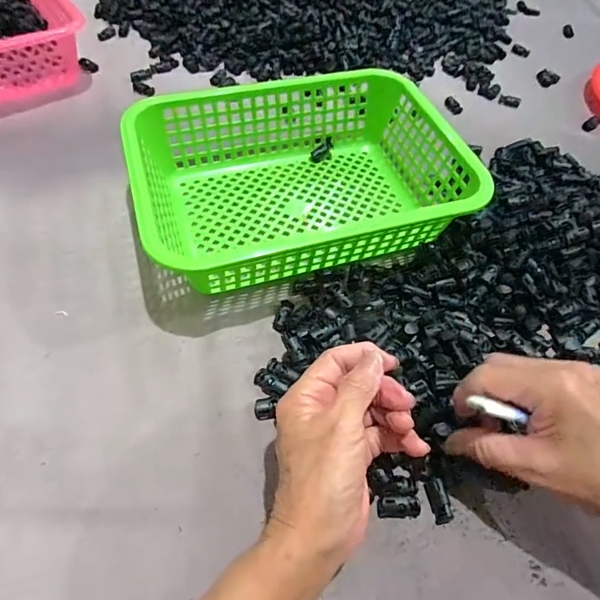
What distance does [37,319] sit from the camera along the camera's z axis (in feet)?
1.220

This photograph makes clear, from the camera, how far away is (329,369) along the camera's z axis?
28.2 cm

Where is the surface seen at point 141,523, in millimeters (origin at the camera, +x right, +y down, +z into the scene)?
(-104, 146, 295)

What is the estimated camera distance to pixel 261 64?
0.618 meters

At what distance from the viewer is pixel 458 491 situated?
1.016 feet

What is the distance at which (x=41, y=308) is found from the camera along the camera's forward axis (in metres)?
0.378

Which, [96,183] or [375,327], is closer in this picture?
[375,327]

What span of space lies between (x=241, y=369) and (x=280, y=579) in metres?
0.166

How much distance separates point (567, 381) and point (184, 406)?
256 millimetres

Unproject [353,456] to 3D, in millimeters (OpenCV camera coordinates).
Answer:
(28, 83, 238)

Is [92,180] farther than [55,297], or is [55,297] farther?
[92,180]

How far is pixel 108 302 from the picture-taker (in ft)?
1.275

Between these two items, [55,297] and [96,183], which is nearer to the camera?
[55,297]

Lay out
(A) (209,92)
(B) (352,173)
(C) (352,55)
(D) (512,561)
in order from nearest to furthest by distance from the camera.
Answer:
(D) (512,561), (A) (209,92), (B) (352,173), (C) (352,55)

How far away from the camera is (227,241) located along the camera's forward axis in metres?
0.433

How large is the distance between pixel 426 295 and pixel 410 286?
0.052ft

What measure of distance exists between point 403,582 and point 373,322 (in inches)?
7.02

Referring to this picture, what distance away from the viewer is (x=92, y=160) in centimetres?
48.4

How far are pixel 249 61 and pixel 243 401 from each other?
1.608 feet

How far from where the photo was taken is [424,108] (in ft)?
1.464

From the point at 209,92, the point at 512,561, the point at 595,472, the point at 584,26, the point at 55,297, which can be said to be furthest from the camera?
the point at 584,26

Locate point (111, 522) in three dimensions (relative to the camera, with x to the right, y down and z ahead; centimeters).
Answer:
(-12.3, 14.6, 29.4)

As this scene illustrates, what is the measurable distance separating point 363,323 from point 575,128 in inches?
18.34
